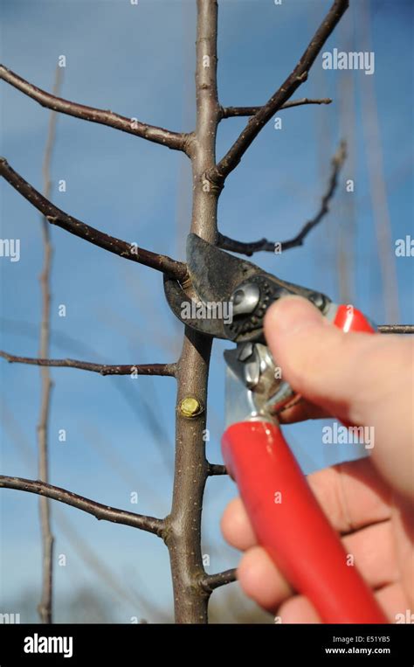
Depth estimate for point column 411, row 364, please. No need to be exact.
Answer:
Around 43cm.
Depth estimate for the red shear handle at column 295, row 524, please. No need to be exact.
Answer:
Around 44cm.
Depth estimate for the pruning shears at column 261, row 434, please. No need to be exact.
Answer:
Around 45cm.
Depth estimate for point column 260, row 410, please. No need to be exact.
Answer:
Around 46cm.
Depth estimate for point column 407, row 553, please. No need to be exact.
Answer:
Around 52cm.
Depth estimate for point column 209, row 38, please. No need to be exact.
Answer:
Around 57cm.
